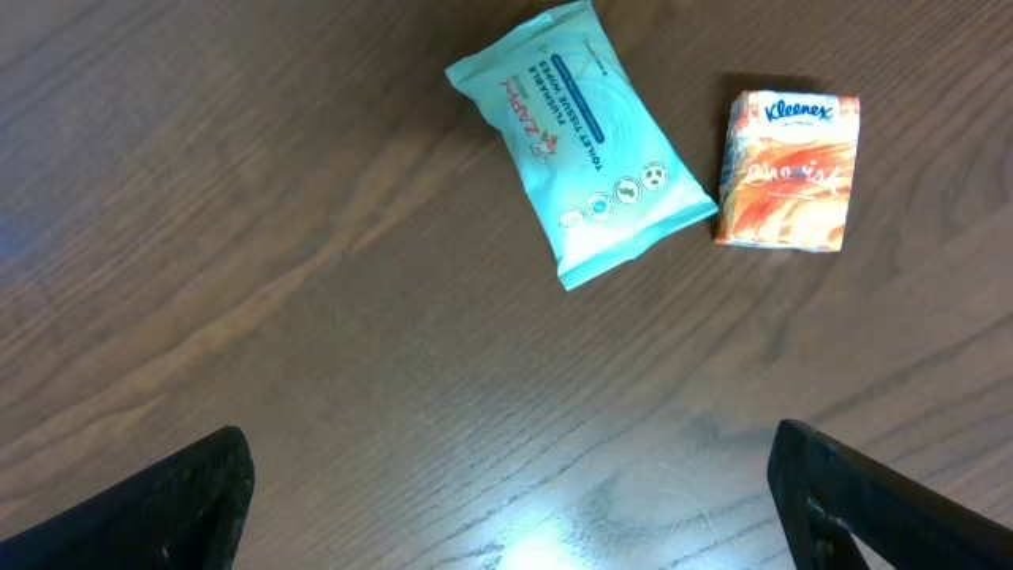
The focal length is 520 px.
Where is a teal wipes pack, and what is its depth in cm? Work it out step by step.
Pixel: (613, 190)
Edge pixels: (519, 174), (643, 104)
Span in pixels = √((643 - 519)² + (174 - 104)²) = 142 px
Real span ≈ 7.0 cm
Distance = focal length × real span / span in pixels = 520 × 7.0 / 142 = 25.6 cm
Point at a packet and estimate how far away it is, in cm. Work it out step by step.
Pixel: (793, 129)
Edge pixels: (782, 247), (794, 94)
Span in pixels = √((794 - 782)² + (247 - 94)²) = 153 px
Real span ≈ 7.2 cm
Distance = focal length × real span / span in pixels = 520 × 7.2 / 153 = 24.5 cm
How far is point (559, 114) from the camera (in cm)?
25.0
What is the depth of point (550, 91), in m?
0.250
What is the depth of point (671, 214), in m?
0.253
